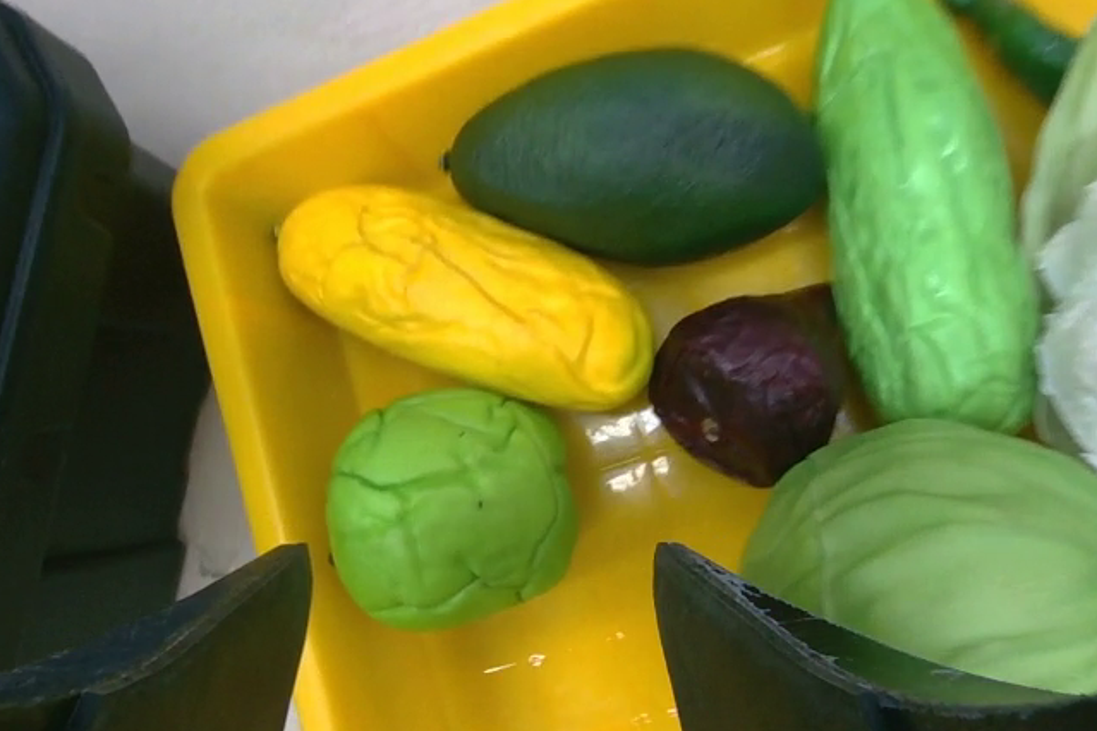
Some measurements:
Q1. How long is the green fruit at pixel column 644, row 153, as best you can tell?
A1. 9.1 centimetres

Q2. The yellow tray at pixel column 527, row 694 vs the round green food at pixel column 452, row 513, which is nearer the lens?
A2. the round green food

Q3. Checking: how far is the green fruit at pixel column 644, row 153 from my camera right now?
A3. 18.7 centimetres

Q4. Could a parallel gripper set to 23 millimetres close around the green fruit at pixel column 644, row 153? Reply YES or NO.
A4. NO

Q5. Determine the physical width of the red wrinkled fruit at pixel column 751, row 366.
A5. 5.0 centimetres

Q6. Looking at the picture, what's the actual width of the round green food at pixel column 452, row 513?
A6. 6.3 centimetres

